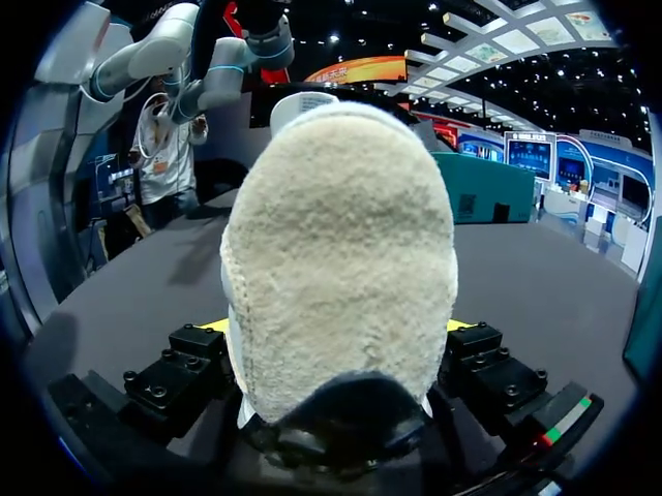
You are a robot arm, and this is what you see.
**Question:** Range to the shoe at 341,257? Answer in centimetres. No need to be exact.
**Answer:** It's about 5 cm away.

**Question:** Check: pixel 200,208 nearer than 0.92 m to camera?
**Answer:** Yes.

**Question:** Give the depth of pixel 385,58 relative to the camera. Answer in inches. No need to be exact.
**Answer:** I'd say 134 in.

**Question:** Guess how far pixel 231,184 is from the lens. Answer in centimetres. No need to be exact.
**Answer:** 241 cm or so.

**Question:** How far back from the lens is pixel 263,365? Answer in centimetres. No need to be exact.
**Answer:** It's 4 cm away.

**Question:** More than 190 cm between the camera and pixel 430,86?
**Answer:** Yes.

